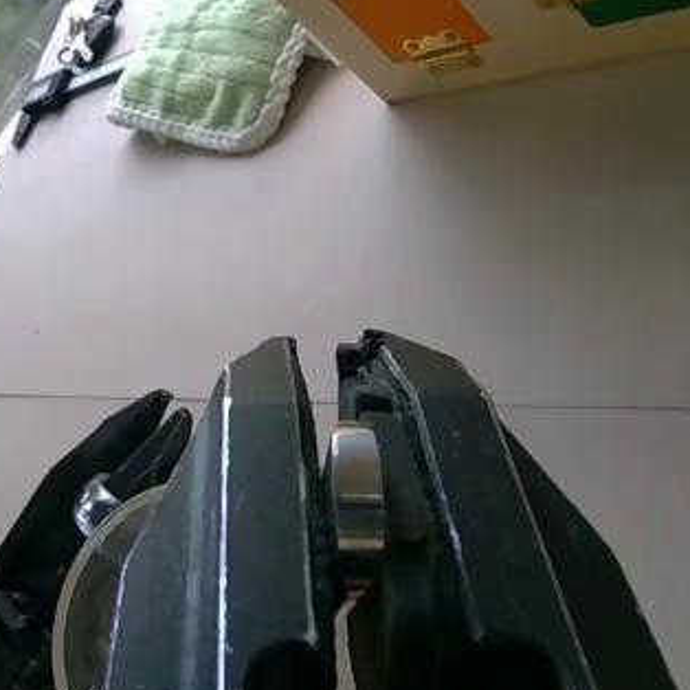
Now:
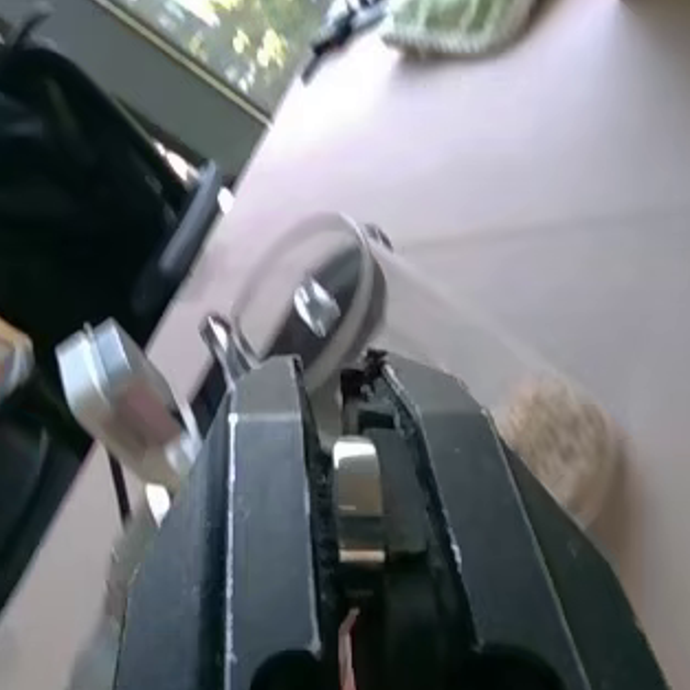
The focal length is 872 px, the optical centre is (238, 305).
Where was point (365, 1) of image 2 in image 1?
[82, 61]
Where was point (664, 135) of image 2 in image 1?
[471, 299]
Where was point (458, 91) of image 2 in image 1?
[208, 189]
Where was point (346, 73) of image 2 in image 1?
[67, 146]
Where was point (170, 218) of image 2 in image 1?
out of view
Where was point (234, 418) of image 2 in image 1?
on the gripper
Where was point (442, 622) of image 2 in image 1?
on the gripper
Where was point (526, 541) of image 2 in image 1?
on the gripper
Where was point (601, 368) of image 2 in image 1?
hidden
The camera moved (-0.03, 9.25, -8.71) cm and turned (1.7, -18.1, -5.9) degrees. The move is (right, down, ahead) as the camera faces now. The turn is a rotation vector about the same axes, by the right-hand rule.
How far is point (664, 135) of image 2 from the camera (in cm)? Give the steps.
In image 1: (471, 299)
Lens distortion: small
Without the rotation = (471, 299) rotated by (-1.7, 18.1, 5.9) degrees = (803, 370)
Disparity in y = 370 - 135 = 235 px
Pixels from centre = 370 - 305 = 65 px
Depth = (focal length * move down - pixels from centre * move ahead) / disparity = (872 * 9.25 - 65 * (-8.71)) / 235 = (8066 - (-566.15)) / 235 = 8632.15 / 235 = 36.7 cm
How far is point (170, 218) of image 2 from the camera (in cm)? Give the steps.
In image 1: out of view, so can't triangulate
Depth by eye ~ 106.8 cm
